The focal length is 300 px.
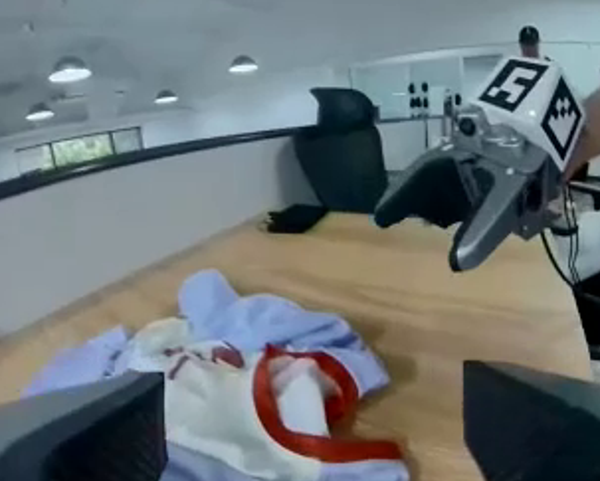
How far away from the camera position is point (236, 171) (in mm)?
848

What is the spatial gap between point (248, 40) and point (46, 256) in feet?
20.305

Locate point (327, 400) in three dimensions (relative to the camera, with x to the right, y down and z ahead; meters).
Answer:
(0.024, 0.145, 0.252)

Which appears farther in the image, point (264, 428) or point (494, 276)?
point (494, 276)

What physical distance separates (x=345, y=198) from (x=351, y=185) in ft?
0.234

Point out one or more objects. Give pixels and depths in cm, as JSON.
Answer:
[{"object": "shirt", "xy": [268, 418], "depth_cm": 23.9}]

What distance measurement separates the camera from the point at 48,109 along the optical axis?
4229mm

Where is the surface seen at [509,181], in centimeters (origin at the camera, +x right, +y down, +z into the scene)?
(16.3, -4.6, 20.0)

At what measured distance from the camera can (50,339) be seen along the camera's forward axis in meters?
0.411

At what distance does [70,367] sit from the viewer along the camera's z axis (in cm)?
32.6

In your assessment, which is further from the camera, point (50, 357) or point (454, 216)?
point (50, 357)

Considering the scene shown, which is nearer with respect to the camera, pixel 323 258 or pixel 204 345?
pixel 204 345

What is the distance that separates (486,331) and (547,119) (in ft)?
0.842

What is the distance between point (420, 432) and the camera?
0.737 feet

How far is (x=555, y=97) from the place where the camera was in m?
0.176

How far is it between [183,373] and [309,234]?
515 millimetres

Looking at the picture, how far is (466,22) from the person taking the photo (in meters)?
3.679

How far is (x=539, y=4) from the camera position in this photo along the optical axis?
9.310 feet
